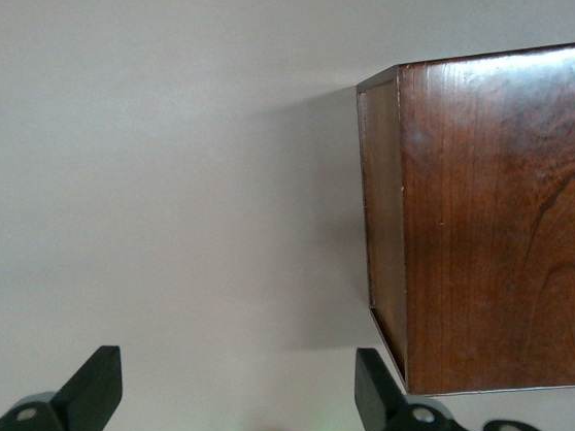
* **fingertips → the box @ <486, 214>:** 0.320 metres.
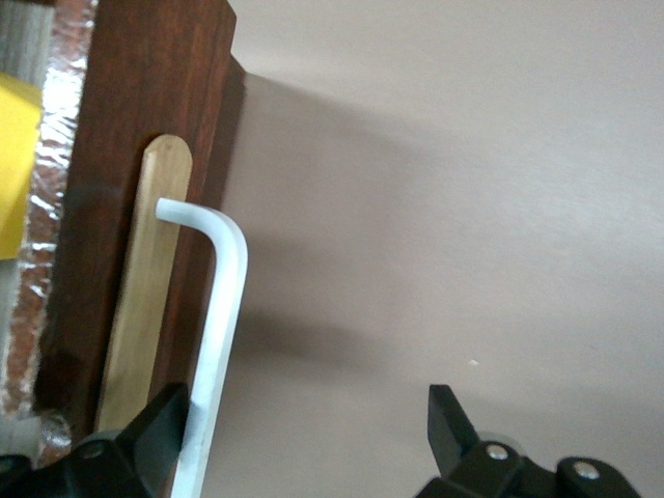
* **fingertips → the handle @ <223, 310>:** 0.060 metres.
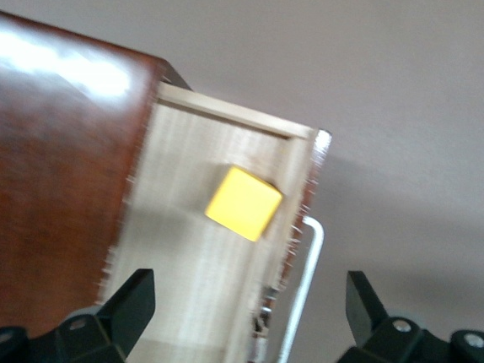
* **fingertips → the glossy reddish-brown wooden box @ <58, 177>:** 0.160 metres.
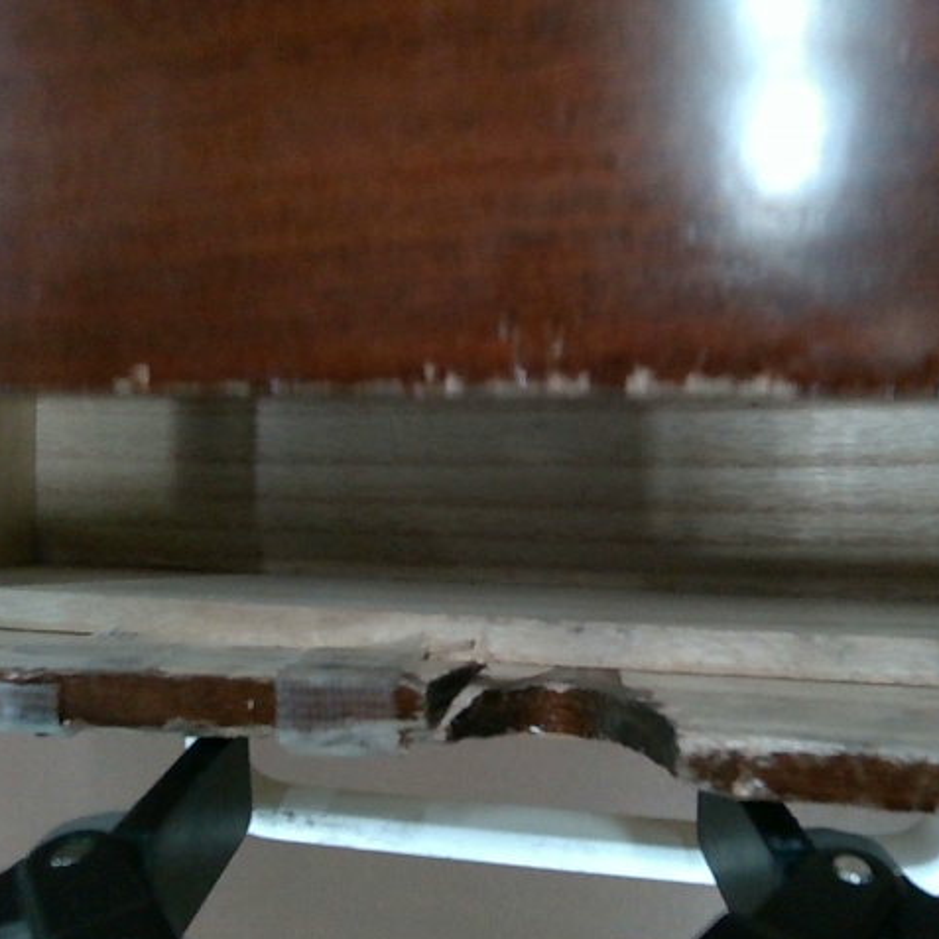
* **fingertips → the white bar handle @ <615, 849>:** 0.040 metres.
